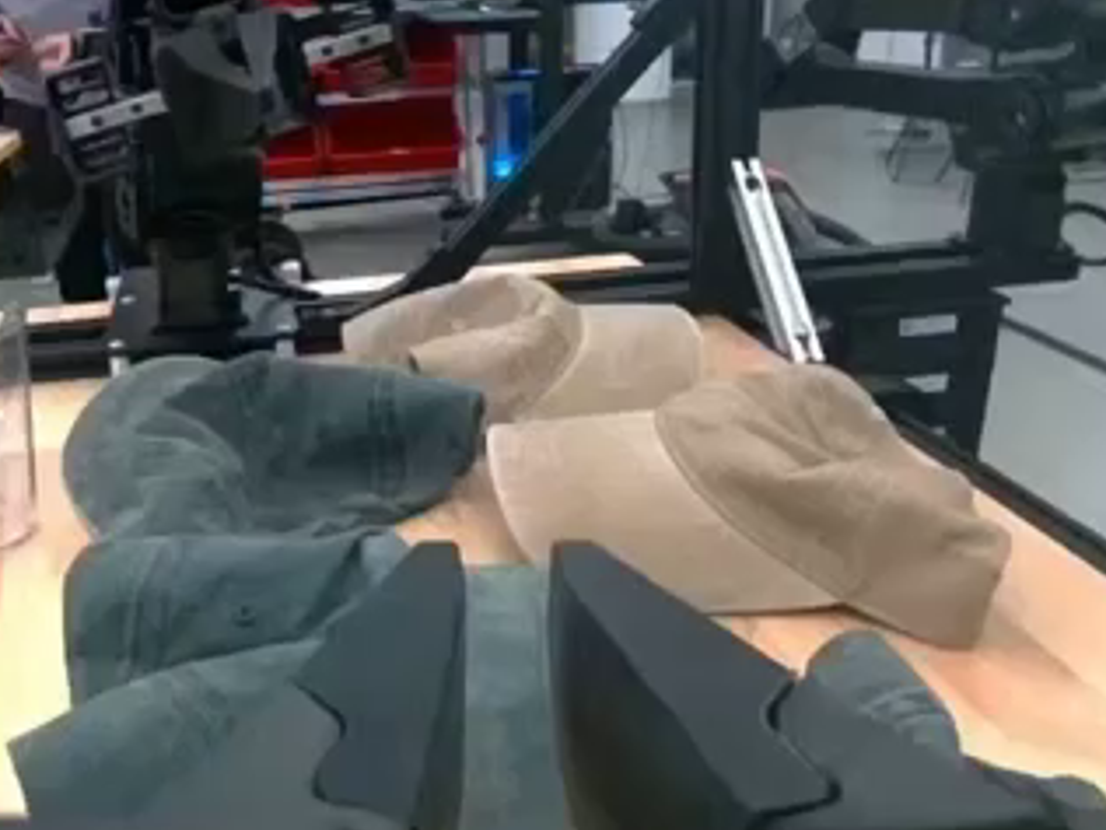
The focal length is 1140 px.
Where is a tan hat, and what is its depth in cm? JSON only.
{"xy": [757, 492], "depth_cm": 44.8}
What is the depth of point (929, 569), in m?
0.410
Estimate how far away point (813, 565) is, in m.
0.435
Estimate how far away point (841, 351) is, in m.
0.823
